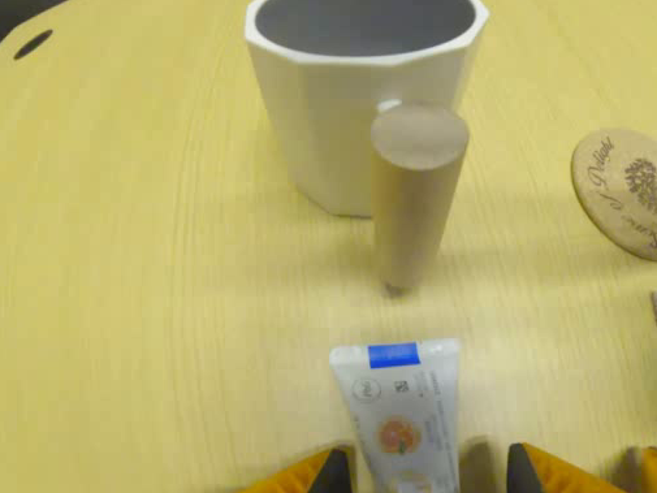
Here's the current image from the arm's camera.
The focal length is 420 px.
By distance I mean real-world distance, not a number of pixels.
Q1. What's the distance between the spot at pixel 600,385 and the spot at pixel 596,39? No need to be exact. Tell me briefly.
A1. They're about 283 millimeters apart.

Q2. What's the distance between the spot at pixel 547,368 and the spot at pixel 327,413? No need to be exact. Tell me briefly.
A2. They're about 99 millimeters apart.

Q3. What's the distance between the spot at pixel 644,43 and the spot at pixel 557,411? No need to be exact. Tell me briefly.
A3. They're about 335 millimeters apart.

